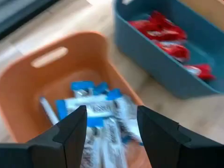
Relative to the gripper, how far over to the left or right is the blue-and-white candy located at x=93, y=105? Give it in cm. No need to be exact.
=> It comes to 2 centimeters left.
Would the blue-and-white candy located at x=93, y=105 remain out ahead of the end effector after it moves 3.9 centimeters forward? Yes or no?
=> Yes
